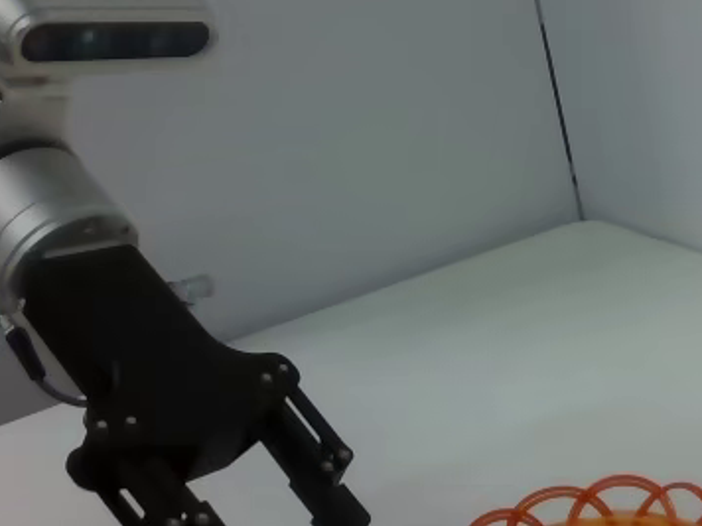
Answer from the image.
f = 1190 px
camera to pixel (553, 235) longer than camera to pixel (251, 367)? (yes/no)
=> yes
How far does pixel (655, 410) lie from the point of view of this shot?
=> around 25.1 inches
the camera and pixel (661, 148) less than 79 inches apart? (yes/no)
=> yes
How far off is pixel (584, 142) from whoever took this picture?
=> around 36.9 inches
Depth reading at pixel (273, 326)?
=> around 36.7 inches
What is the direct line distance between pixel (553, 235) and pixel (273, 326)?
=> around 9.3 inches
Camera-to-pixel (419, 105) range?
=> around 36.2 inches
